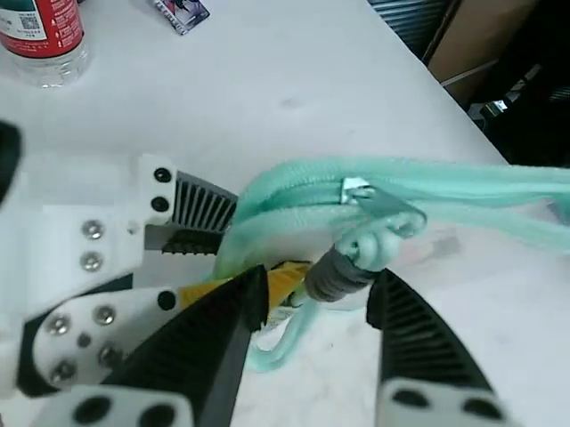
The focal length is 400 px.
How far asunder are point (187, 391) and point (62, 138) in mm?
311

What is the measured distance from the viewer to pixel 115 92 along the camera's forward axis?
359 millimetres

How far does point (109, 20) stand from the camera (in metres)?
0.398

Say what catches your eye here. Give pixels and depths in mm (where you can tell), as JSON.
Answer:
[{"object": "small printed packet", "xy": [183, 11]}, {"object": "water bottle", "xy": [40, 36]}, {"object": "grey toggle", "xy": [332, 273]}, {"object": "metal zipper slider", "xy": [356, 189], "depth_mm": 122}]

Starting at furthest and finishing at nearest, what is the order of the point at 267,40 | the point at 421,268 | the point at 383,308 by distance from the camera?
the point at 267,40 > the point at 421,268 > the point at 383,308

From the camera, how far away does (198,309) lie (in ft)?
0.351

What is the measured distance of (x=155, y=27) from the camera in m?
0.410

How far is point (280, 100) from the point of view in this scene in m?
0.409

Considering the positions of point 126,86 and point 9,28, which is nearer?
point 9,28

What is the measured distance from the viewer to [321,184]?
12.6 cm

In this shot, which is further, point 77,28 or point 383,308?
point 77,28

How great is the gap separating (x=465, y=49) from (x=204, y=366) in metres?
1.215

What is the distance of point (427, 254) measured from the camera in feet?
1.206

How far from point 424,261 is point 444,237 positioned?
0.037 meters

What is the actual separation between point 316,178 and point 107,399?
0.264 ft

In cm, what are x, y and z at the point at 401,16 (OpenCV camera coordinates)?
(25.6, -47.2, 96.4)

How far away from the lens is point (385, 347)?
9.3 cm

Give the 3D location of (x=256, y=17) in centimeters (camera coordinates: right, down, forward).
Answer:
(-4.4, -22.4, 45.8)
